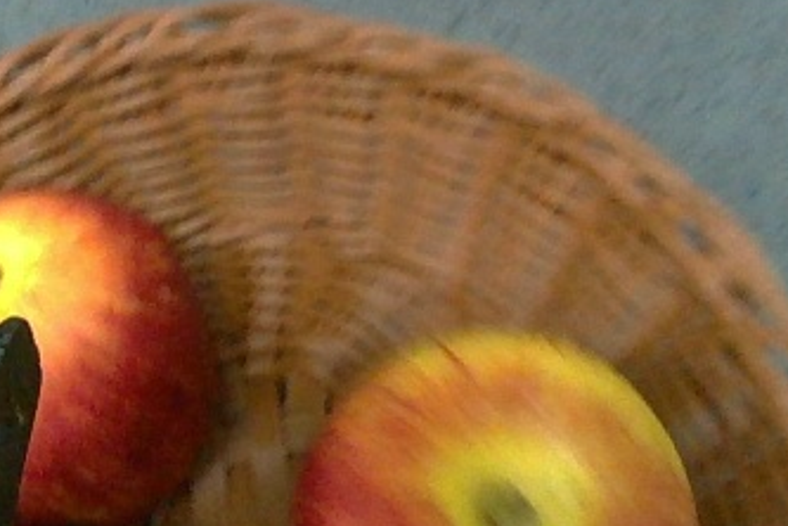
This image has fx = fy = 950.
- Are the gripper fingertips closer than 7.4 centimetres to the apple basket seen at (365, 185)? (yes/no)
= no
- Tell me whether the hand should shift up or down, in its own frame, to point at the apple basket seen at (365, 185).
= down
